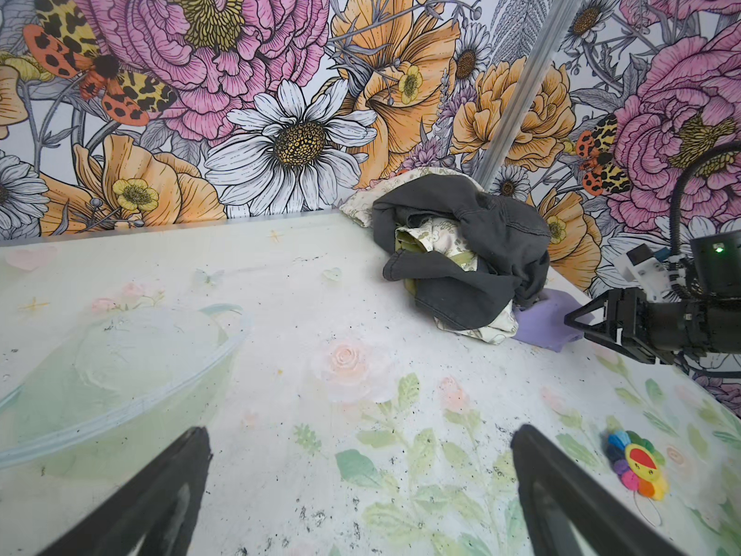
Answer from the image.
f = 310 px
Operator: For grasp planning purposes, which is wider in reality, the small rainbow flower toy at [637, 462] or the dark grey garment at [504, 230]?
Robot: the dark grey garment
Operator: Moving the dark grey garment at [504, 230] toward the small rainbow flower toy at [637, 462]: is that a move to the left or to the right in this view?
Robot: right
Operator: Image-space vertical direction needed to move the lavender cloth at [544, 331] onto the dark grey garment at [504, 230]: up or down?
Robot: up
